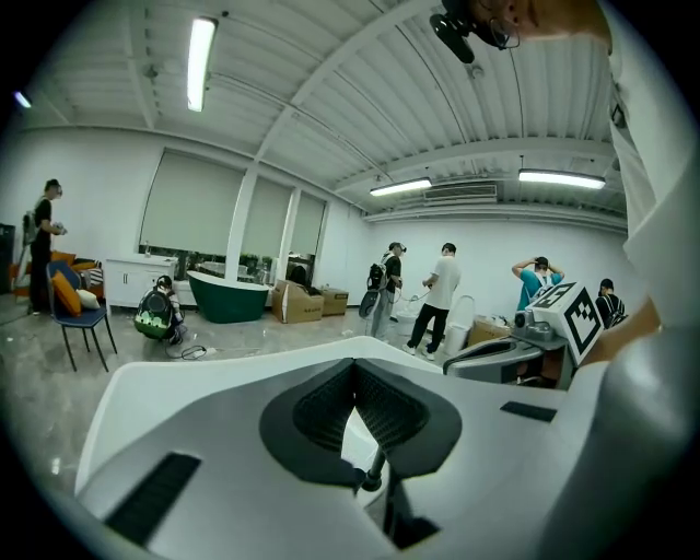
> Tell me the distance from the camera to the spot at <480, 254>. I need it in meters.
~2.61 metres
> How much is the distance from the spot at <270, 152> to the spot at <480, 254>? I need it in meters.
~4.17 metres
> If I drew a straight line from the spot at <200, 246> to the spot at <289, 283>, how long would it be? I need it in meters.
~1.67 metres
> Nearer to camera: the spot at <241, 368>, or the spot at <200, 246>?
the spot at <241, 368>
> Camera-to-spot at <289, 283> range? I need it in meters.
~2.52 metres
